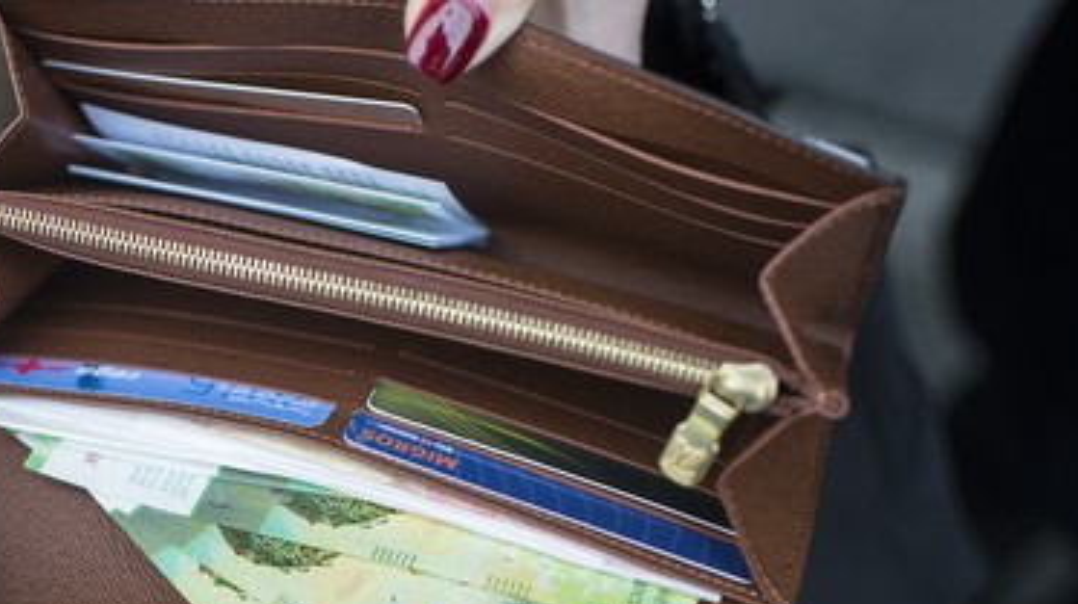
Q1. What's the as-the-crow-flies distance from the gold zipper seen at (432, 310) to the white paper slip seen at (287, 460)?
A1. 4.6cm

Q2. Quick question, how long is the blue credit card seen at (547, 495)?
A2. 8.4cm

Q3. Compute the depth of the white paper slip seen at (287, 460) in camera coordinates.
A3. 45.9cm

